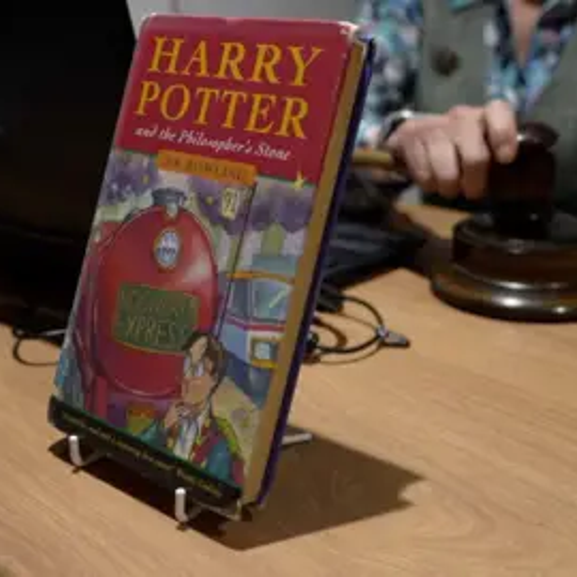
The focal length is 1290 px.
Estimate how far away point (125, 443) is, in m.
0.55
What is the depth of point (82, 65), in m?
0.65
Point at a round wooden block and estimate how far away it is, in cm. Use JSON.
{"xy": [531, 272], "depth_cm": 76.7}
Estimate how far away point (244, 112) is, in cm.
53.7
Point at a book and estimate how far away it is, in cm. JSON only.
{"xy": [212, 251], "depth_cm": 53.6}
